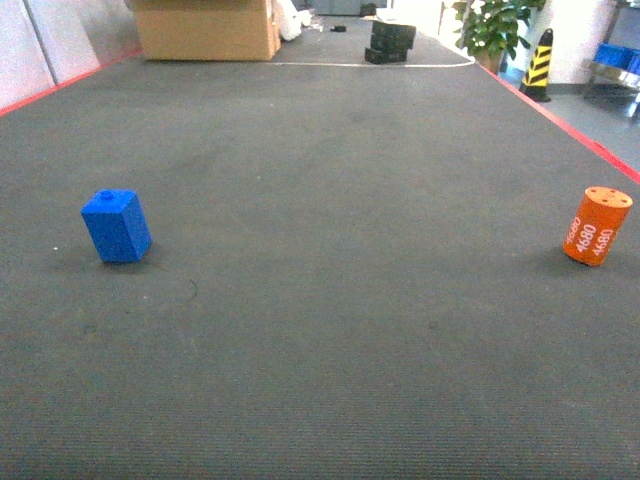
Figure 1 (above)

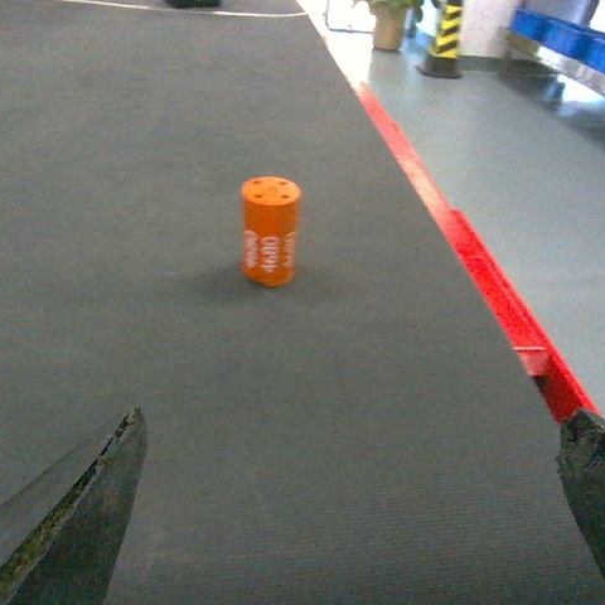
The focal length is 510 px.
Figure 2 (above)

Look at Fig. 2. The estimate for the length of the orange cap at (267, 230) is 3.5 in.
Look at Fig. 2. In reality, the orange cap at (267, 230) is 1.7 in wide.
